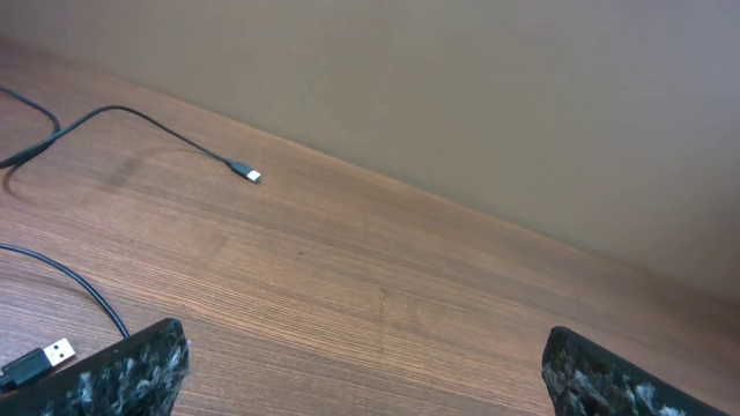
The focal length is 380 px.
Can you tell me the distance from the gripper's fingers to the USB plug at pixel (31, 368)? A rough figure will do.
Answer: 23 cm
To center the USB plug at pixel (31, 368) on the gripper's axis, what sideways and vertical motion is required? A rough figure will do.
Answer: 19 cm left and 10 cm down
